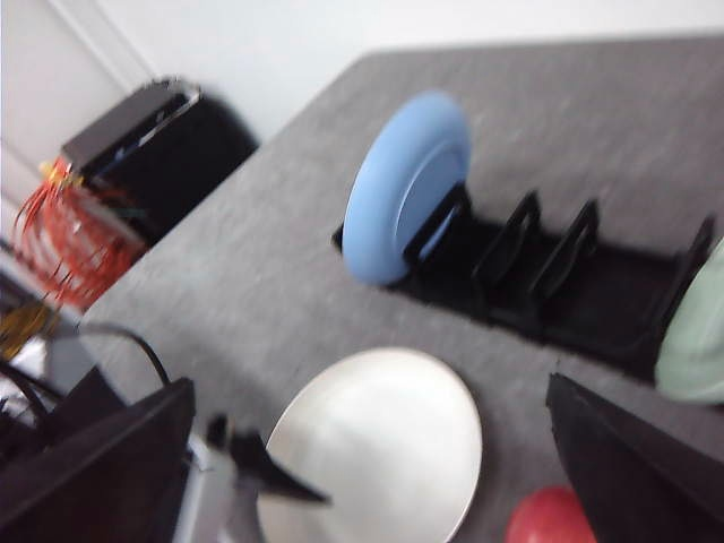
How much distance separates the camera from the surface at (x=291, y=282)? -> 25.9 inches
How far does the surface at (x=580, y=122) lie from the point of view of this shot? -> 24.1 inches
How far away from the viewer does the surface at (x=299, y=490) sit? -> 15.1 inches
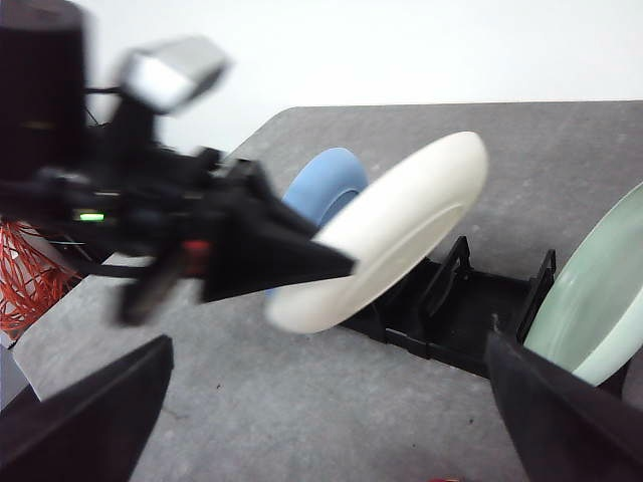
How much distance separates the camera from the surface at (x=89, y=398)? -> 3.4 inches
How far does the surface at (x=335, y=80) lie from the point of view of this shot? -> 38.0 inches
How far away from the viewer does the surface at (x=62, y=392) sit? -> 3.5 inches
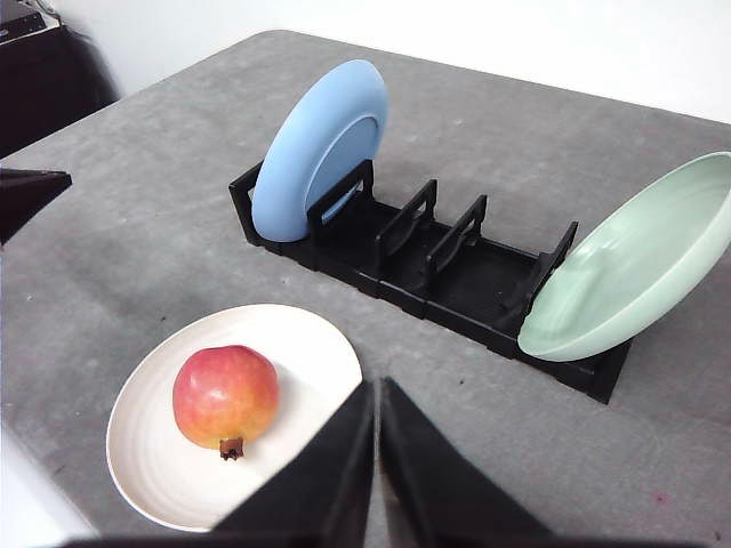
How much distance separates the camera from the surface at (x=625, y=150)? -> 25.5 inches
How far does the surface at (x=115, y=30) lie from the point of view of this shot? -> 55.5 inches
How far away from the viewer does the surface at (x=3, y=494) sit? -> 15.6 inches
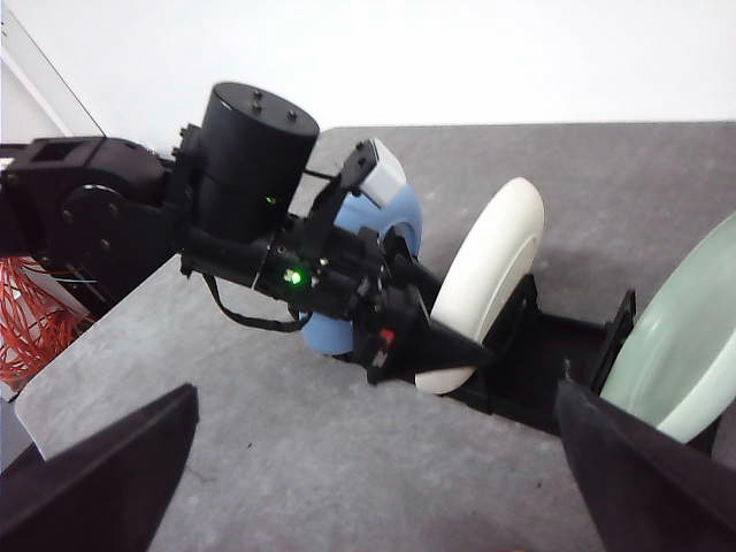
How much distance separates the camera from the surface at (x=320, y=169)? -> 38.9 inches
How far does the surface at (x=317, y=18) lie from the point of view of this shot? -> 36.5 inches
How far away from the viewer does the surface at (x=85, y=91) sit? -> 68.5 inches
